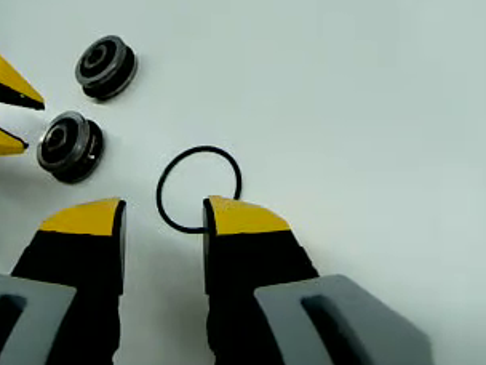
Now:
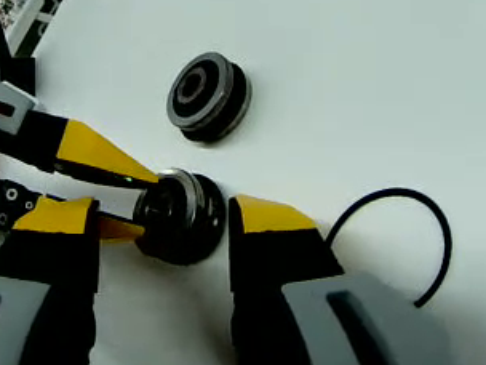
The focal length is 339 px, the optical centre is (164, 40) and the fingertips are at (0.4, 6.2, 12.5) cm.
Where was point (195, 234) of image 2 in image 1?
[78, 162]
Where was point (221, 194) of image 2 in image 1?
[103, 138]
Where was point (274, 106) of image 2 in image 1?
[153, 82]
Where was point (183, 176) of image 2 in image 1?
[79, 119]
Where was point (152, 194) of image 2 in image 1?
[53, 126]
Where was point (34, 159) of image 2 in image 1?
out of view
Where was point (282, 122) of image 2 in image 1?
[158, 95]
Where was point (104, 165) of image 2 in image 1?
[7, 83]
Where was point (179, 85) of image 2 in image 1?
[87, 55]
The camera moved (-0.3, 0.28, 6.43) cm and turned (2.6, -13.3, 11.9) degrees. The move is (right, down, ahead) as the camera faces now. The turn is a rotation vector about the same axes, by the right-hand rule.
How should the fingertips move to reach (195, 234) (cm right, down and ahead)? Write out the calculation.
In image 1: (78, 162)
Lens distortion: too large to triangulate
Depth ≈ 11.6 cm
Right of the camera ≈ 1.2 cm
Down from the camera ≈ 7.5 cm
From the fingertips = (right, down, depth) − fingertips = (1.2, 7.5, 11.6) − (0.4, 6.2, 12.5) = (0.8, 1.3, -0.9) cm
Would closing now pinch that exact spot? maybe
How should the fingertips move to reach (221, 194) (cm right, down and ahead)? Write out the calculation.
In image 1: (103, 138)
Lens distortion: too large to triangulate
Depth ≈ 13.5 cm
Right of the camera ≈ 2.5 cm
Down from the camera ≈ 6.7 cm
From the fingertips = (right, down, depth) − fingertips = (2.5, 6.7, 13.5) − (0.4, 6.2, 12.5) = (2.1, 0.5, 1.0) cm
Would closing now pinch that exact spot? maybe
